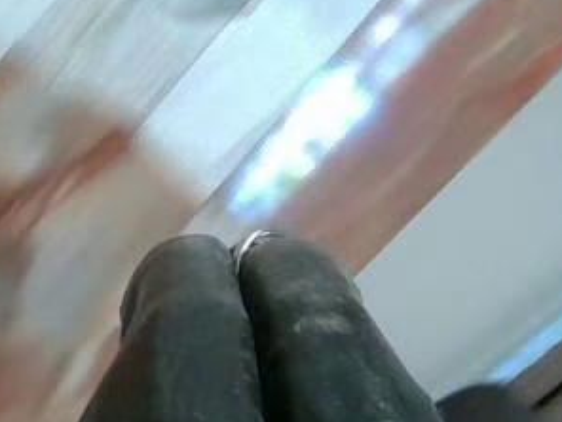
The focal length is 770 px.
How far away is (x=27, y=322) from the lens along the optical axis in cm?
14.7

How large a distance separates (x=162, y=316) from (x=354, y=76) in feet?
0.357

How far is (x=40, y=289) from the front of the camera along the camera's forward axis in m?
0.143

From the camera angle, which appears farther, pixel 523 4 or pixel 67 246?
pixel 523 4

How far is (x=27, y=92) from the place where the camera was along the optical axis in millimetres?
107

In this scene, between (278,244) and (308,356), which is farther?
(278,244)

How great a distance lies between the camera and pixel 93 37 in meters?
0.109

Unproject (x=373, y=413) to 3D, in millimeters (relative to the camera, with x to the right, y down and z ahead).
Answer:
(7, 16, 63)

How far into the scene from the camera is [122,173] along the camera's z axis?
0.136 meters

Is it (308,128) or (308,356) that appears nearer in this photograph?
(308,356)

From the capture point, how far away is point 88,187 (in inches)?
5.19

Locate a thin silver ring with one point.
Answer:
(257, 238)

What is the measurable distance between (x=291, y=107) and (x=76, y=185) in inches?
2.02

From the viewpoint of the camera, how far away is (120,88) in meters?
0.120

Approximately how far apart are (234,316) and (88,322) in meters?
0.100

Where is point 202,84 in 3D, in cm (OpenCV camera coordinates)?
(-1.4, -2.2, 13.3)

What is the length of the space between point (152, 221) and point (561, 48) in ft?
0.500

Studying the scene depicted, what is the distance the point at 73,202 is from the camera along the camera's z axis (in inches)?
5.19
